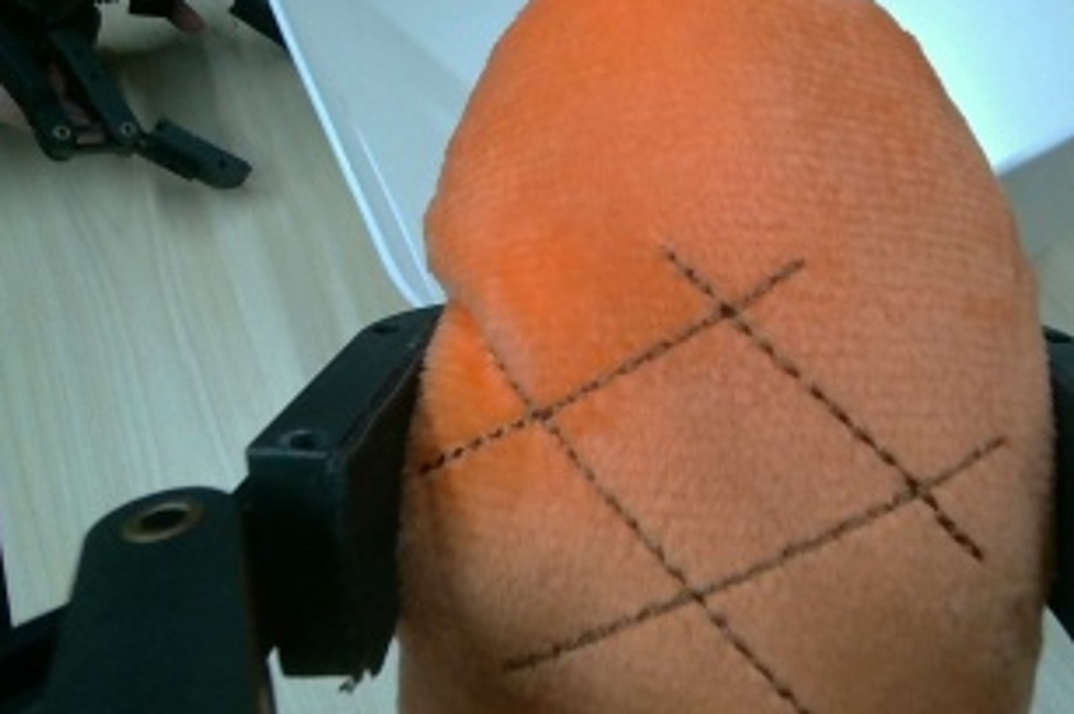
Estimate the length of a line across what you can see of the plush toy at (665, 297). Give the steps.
Physical size ≈ 5.9 cm
Edge pixels: (449, 297), (1033, 297)
Size in the image = 1033 - 449 = 584 px
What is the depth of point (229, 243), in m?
0.334
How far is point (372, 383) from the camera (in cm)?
7.8
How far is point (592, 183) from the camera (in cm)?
7.0
